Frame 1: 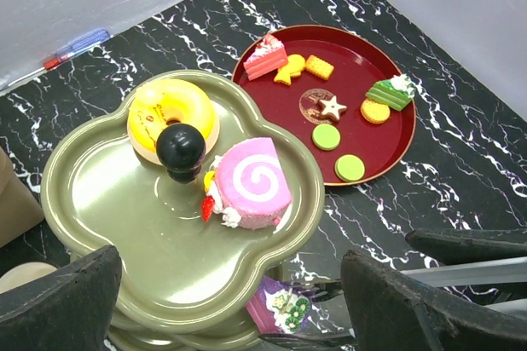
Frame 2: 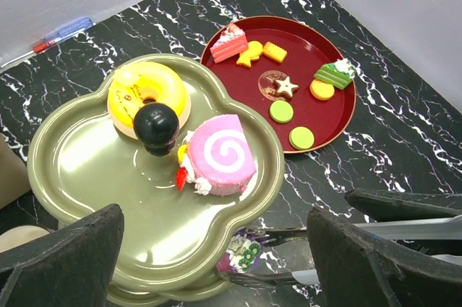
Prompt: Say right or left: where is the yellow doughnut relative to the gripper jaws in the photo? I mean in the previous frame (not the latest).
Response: Left

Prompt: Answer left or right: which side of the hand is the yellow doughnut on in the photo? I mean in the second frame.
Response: Left

